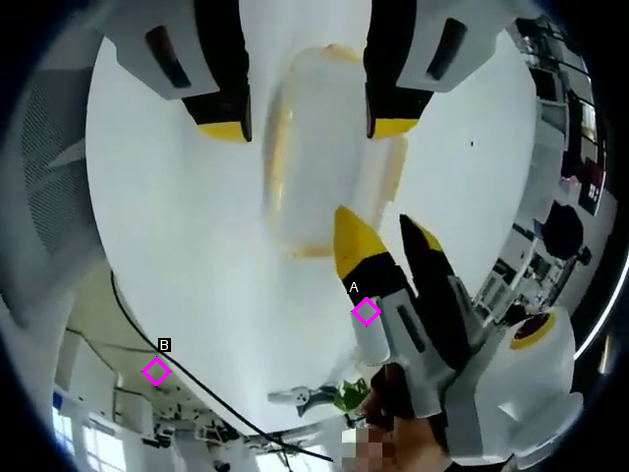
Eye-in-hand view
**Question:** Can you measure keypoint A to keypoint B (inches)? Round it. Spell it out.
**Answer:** One hundred five inches

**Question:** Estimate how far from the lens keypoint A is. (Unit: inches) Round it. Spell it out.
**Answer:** Three inches

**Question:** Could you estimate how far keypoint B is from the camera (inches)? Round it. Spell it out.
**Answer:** Fifty-eight inches

